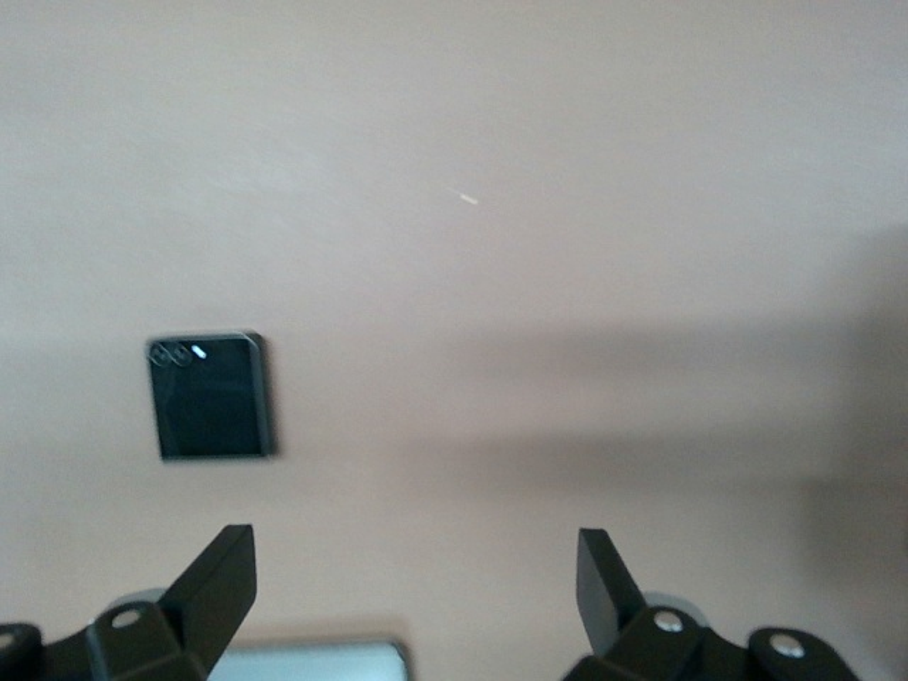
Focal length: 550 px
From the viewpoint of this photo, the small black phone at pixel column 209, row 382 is 0.36 m away.
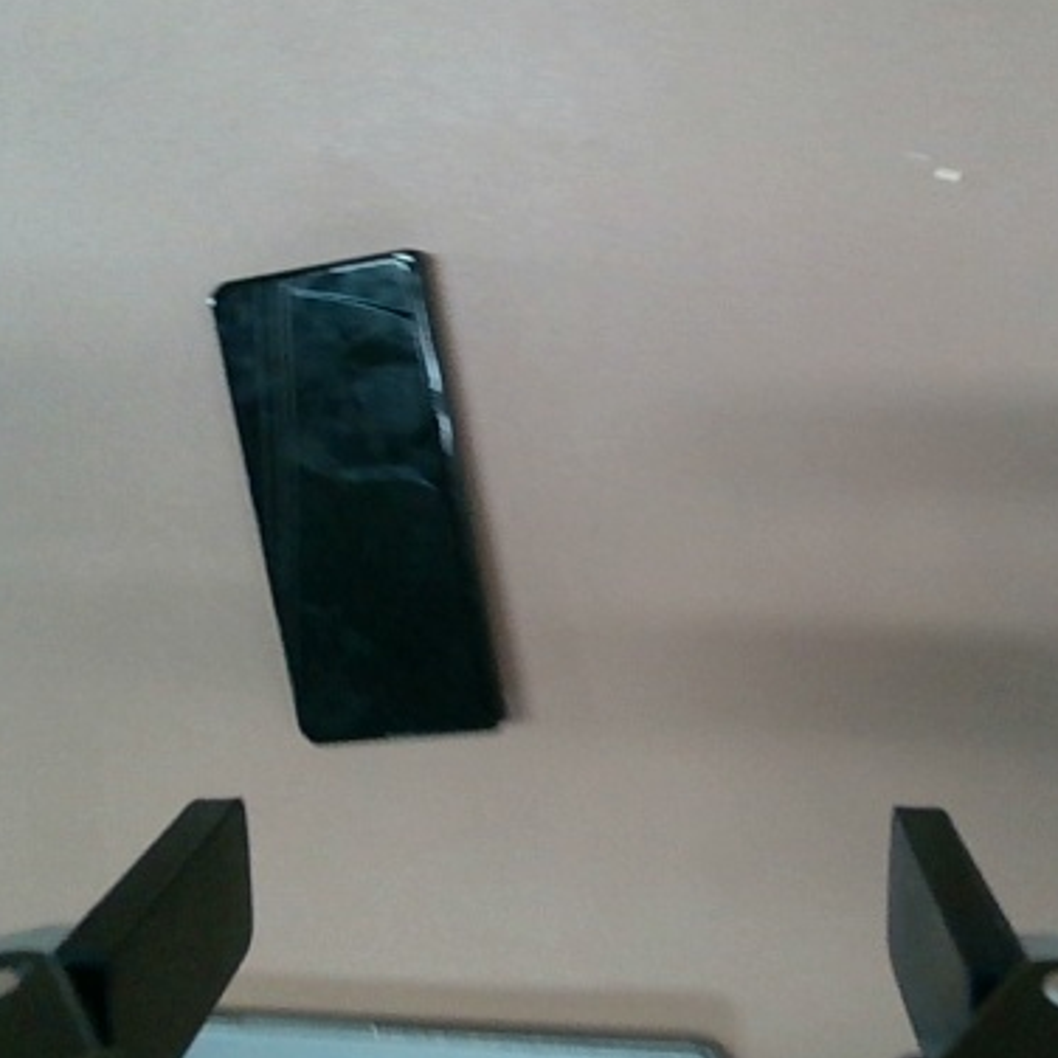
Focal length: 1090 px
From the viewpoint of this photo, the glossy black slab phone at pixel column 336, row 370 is 0.35 m away.
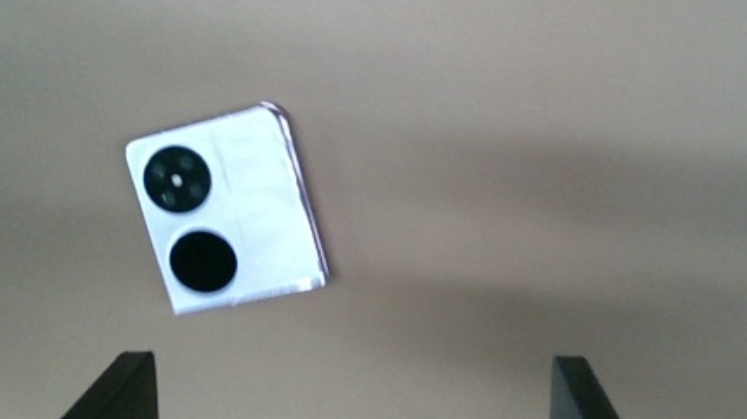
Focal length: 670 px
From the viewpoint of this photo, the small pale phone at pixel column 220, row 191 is 0.30 m away.
